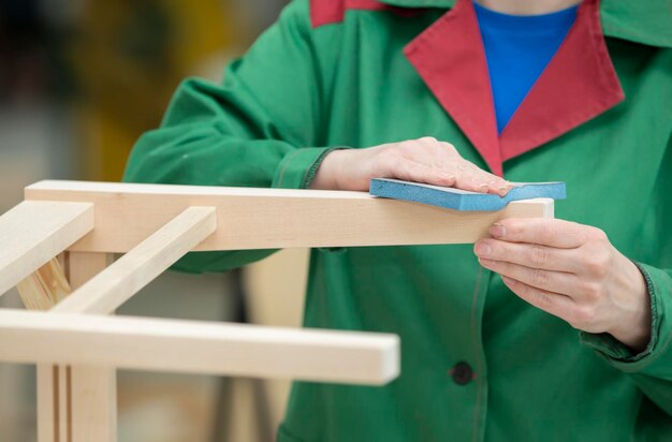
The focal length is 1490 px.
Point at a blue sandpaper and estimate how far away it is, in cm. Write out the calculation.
Position in the image: (464, 195)
Edges: (369, 191), (565, 195)
Span in the image = sqrt((565 - 369)^2 + (195 - 191)^2) = 196 px
Physical span: about 14.9 cm
Distance from the camera = focal length * physical span / span in the image = 1490 * 14.9 / 196 = 113.3 cm
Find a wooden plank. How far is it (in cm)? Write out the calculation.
Position in the image: (275, 216)
Edges: (26, 194), (550, 216)
Span in the image = sqrt((550 - 26)^2 + (216 - 194)^2) = 524 px
Physical span: about 41.3 cm
Distance from the camera = focal length * physical span / span in the image = 1490 * 41.3 / 524 = 117.4 cm
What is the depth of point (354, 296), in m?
1.38
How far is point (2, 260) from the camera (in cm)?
104.7
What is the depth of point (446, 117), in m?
1.34
